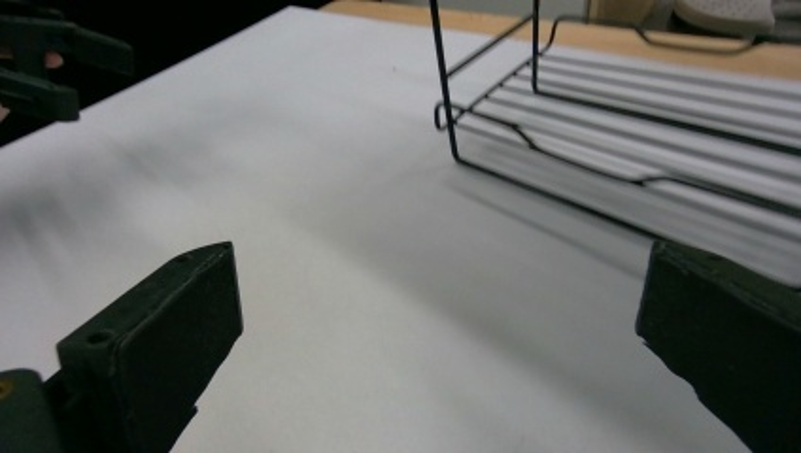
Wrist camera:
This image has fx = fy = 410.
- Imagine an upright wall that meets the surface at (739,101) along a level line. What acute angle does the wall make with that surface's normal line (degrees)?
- 0°
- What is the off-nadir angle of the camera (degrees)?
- 45°
